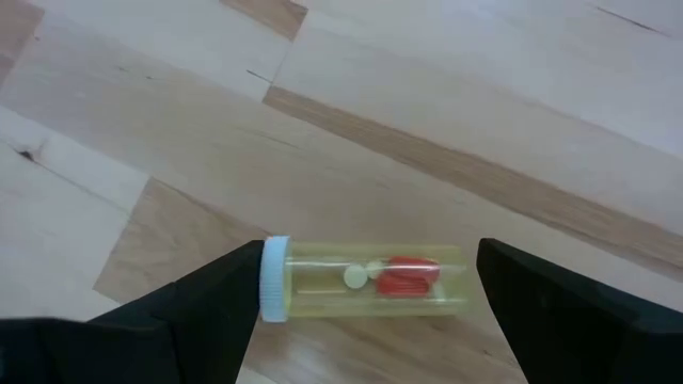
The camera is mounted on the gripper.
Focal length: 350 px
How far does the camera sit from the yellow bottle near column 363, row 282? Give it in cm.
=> 11.3 cm
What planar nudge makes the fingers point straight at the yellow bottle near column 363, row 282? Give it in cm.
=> 0.4 cm to the left, then 1.0 cm down
